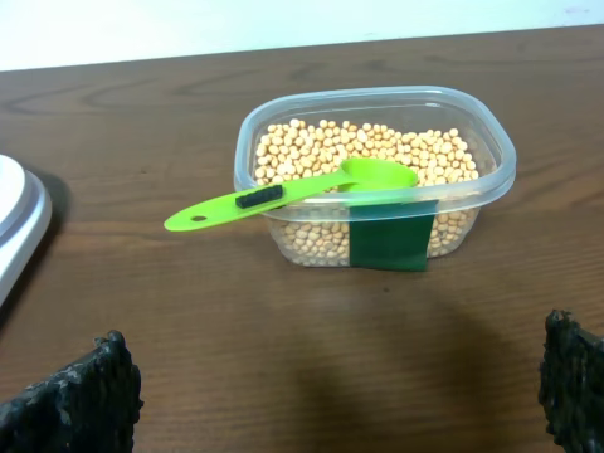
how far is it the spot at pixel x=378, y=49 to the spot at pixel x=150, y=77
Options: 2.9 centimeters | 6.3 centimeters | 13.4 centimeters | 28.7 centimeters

28.7 centimeters

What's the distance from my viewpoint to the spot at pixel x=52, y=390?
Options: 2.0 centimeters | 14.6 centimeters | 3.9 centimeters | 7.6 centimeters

7.6 centimeters

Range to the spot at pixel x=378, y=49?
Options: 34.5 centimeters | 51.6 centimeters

51.6 centimeters

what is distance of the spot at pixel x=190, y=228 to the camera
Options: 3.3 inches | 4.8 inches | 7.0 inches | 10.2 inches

7.0 inches

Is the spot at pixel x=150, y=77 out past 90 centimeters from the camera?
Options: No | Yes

No

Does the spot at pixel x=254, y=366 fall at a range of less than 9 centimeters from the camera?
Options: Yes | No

No

